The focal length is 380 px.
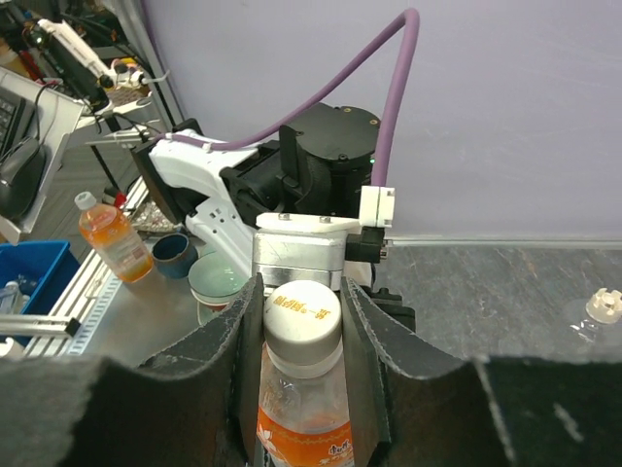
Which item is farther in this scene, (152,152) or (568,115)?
(568,115)

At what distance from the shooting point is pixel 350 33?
0.553m

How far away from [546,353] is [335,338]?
1.907 ft

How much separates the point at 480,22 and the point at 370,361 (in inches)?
23.31

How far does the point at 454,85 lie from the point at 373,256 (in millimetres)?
519

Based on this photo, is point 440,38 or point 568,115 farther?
point 568,115

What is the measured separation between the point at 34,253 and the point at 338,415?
1694 millimetres

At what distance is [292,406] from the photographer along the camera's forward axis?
0.152 metres

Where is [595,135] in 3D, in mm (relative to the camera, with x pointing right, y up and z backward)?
(468, 161, -615)

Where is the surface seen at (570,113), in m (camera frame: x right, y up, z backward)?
(0.413, 0.191, -0.594)

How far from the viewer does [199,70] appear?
0.628 meters

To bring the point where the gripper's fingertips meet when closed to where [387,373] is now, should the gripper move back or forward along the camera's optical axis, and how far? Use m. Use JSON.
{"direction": "back", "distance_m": 0.084}

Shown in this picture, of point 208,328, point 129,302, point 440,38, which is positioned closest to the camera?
point 208,328

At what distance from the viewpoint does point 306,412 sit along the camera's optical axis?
0.152 meters

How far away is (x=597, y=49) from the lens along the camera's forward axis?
0.525 meters

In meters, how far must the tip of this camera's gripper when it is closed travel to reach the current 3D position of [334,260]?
0.023

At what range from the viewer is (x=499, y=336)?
1.990 feet

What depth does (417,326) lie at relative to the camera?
0.638 m

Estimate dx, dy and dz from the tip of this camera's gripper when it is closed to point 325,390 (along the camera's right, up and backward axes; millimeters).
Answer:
(8, -41, -1)

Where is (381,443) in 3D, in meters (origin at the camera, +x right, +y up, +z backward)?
(0.012, -0.035, -0.062)

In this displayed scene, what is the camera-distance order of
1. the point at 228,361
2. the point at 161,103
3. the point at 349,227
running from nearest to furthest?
the point at 228,361, the point at 349,227, the point at 161,103

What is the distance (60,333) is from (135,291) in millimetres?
147

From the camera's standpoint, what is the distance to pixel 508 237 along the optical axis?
75.1cm

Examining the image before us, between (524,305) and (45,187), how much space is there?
732 millimetres

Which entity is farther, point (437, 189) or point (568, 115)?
point (437, 189)

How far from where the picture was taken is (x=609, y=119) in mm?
592

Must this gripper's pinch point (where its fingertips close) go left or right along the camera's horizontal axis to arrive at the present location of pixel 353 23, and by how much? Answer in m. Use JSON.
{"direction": "right", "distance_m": 0.065}
